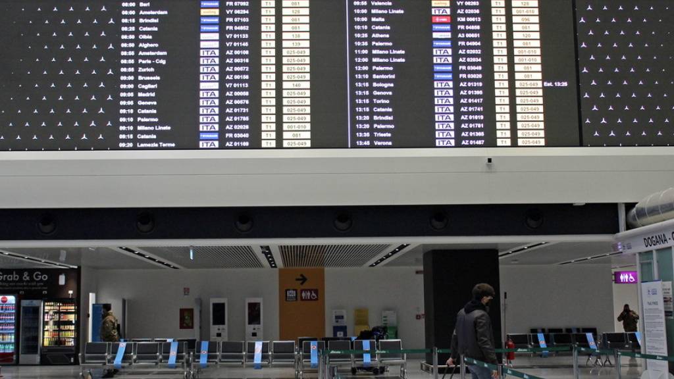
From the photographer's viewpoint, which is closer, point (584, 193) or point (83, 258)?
point (584, 193)

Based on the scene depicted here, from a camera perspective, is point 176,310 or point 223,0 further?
point 176,310

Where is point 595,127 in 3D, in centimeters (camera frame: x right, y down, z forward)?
(322, -77, 936)

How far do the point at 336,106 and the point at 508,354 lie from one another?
371 inches

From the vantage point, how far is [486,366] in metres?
6.67

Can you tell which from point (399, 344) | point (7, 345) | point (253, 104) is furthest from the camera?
point (7, 345)

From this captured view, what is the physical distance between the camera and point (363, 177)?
375 inches

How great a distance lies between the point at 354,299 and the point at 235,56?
1287 centimetres

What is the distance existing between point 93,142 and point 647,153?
6939 mm

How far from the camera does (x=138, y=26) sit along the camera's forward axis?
30.7ft

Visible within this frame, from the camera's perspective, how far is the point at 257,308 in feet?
68.9

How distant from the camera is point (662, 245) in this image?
29.7 feet

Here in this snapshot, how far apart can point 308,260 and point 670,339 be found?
10110mm

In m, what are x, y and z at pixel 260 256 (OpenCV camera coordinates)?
(-1.69, 1.50, 16.69)

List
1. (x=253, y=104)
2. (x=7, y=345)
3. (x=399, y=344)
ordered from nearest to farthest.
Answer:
(x=253, y=104) → (x=399, y=344) → (x=7, y=345)

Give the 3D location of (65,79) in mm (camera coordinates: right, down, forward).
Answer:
(-3378, -1363, 9336)

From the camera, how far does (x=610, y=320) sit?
828 inches

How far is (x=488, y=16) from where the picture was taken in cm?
949

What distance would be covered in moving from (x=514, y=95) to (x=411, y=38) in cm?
147

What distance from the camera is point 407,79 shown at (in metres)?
9.35

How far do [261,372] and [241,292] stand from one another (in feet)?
16.2

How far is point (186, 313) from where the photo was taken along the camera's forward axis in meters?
21.1

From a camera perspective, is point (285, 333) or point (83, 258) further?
point (285, 333)
